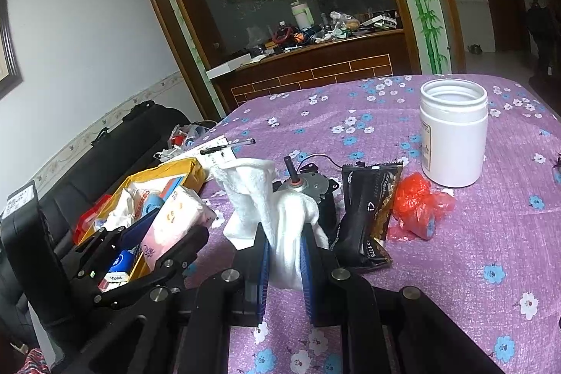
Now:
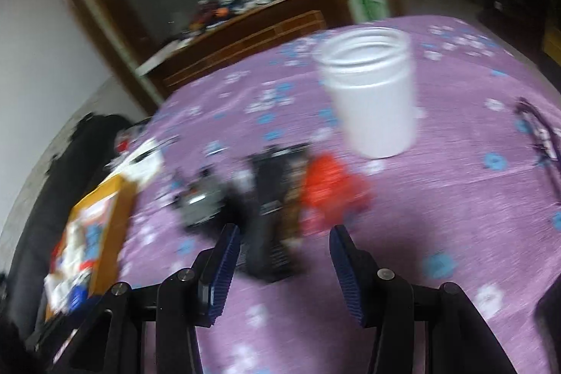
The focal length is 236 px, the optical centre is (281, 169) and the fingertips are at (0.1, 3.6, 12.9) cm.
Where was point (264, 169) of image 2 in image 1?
[360, 178]
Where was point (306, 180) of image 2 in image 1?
[397, 193]
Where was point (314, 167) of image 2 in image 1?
[405, 184]
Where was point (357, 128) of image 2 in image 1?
[440, 158]
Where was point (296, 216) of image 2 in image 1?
[387, 221]
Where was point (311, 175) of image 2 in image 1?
[402, 189]
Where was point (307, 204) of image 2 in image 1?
[397, 213]
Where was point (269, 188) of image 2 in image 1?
[366, 193]
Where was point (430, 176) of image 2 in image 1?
[488, 206]
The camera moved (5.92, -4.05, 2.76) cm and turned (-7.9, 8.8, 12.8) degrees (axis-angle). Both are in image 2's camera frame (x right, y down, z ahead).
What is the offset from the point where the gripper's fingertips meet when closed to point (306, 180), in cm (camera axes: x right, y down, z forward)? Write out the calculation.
In image 1: (397, 193)
Lens distortion: too large to triangulate
Depth: about 20.3 cm
Right of the camera = (x - centre x) * depth / focal length = (306 - 281) * 20.3 / 236 = 2.2 cm
Down from the camera = (y - centre y) * depth / focal length = (180 - 169) * 20.3 / 236 = 0.9 cm
From the fingertips = (right, down, depth) - fingertips = (2.2, 0.9, 20.3) - (0.1, 3.6, 12.9) = (2.1, -2.7, 7.4) cm
Between the fingers? no
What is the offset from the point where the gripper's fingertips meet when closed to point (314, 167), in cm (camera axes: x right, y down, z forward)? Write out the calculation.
In image 1: (405, 184)
Lens distortion: too large to triangulate
Depth: about 20.4 cm
Right of the camera = (x - centre x) * depth / focal length = (314 - 281) * 20.4 / 236 = 2.9 cm
Down from the camera = (y - centre y) * depth / focal length = (167 - 169) * 20.4 / 236 = -0.2 cm
From the fingertips = (right, down, depth) - fingertips = (2.9, -0.2, 20.4) - (0.1, 3.6, 12.9) = (2.8, -3.8, 7.5) cm
Between the fingers? no
